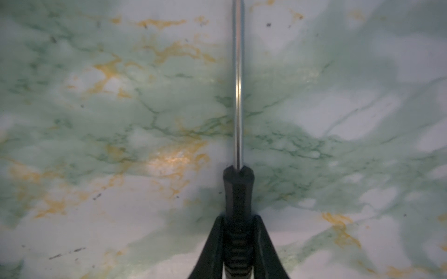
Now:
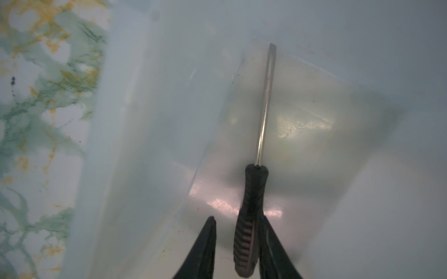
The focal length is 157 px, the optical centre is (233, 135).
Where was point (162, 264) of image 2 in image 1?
out of view
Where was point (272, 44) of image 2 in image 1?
out of view
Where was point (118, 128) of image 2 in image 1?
out of view
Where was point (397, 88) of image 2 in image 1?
out of view
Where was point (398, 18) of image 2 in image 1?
out of view
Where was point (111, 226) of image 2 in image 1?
out of view
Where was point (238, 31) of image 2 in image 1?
out of view
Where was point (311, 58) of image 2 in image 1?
out of view
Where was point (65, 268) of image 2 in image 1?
out of view
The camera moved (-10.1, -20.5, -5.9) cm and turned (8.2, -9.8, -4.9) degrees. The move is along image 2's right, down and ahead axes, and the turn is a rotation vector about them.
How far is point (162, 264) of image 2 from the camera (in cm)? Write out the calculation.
Same point in image 1: out of view, so can't triangulate
Depth: about 14.8 cm
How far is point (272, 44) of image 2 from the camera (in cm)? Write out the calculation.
Same point in image 1: out of view, so can't triangulate
Depth: about 9.5 cm
